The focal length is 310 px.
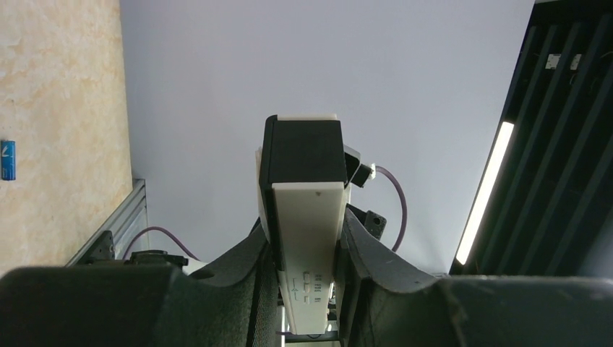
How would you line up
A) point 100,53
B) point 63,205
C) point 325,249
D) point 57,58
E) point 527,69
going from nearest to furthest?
point 325,249
point 57,58
point 63,205
point 100,53
point 527,69

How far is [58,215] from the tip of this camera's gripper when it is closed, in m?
0.457

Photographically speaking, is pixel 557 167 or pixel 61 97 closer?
pixel 61 97

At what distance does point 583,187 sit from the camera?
1786mm

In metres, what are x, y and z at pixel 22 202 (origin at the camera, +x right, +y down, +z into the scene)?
(-0.340, 0.034, 0.363)

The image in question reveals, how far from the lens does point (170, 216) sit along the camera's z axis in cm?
81.9

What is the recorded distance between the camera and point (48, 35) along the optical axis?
0.391 m

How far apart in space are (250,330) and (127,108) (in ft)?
2.576

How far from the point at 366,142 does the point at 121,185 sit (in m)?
0.582

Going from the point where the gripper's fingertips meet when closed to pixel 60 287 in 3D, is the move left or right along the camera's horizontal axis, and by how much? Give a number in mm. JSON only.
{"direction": "left", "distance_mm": 26}

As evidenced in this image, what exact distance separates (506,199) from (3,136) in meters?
2.590

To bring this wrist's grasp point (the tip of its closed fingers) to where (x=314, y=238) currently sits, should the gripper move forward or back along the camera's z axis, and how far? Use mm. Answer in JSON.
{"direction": "back", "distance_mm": 51}

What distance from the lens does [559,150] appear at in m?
1.874

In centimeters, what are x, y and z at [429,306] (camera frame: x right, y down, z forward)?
(1.5, 1.7, 4.1)

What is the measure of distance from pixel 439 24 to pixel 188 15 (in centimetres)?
57.8

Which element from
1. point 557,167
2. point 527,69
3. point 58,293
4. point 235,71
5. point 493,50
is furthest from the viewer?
point 527,69

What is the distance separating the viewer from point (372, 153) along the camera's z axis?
0.841 m

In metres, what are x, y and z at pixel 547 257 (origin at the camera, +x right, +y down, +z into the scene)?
(1.519, 0.542, 1.986)

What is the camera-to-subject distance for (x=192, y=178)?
0.790m

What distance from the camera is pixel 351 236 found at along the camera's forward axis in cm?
10.3

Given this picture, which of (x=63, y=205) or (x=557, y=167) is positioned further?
(x=557, y=167)

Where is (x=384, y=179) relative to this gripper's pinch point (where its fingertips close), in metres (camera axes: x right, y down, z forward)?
(0.204, -0.002, 0.731)

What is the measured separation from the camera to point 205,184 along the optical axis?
2.627ft

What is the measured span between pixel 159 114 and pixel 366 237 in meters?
0.740

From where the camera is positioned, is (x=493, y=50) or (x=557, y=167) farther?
(x=557, y=167)

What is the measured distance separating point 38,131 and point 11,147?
61 millimetres

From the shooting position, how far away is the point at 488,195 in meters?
2.389
